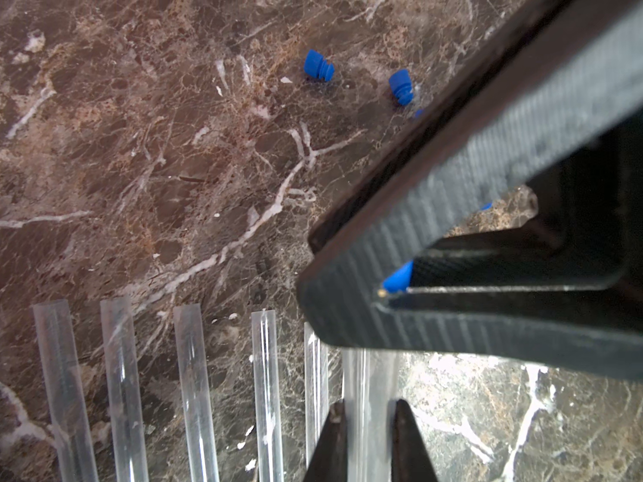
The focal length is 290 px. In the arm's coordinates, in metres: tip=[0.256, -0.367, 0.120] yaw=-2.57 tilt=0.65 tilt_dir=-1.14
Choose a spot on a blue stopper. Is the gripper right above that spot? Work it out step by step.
Blue stopper: at (319, 69)
Going straight down, the gripper lands at: (349, 359)
Gap right in the picture ~ -0.023 m
Gap up in the picture ~ 0.194 m
Picture right, in the arm's axes = (cos(yaw), sin(yaw)) = (cos(-2.57), sin(-2.57)) = (-0.841, -0.541)
Picture up, in the arm's axes = (-sin(yaw), cos(yaw)) = (0.541, -0.841)
Move = gap right * picture right + gap up * picture up = -0.023 * (-0.841, -0.541) + 0.194 * (0.541, -0.841) = (0.124, -0.151) m
Target = tip + move = (0.256, -0.367) + (0.124, -0.151) = (0.380, -0.518) m
Length of the move = sqrt(0.124**2 + (-0.151)**2) = 0.195 m
Lined up (within 0.02 m)? 0.195 >= 0.02, so no
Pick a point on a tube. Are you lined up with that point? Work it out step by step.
Tube: at (53, 318)
Going straight down, the gripper lands at: (349, 359)
Gap right in the picture ~ -0.186 m
Gap up in the picture ~ 0.027 m
Picture right, in the arm's axes = (cos(yaw), sin(yaw)) = (cos(-2.57), sin(-2.57)) = (-0.841, -0.541)
Picture up, in the arm's axes = (-sin(yaw), cos(yaw)) = (0.541, -0.841)
Move = gap right * picture right + gap up * picture up = -0.186 * (-0.841, -0.541) + 0.027 * (0.541, -0.841) = (0.171, 0.078) m
Target = tip + move = (0.256, -0.367) + (0.171, 0.078) = (0.427, -0.289) m
Length of the move = sqrt(0.171**2 + 0.078**2) = 0.188 m
Lined up (within 0.02 m)? 0.188 >= 0.02, so no
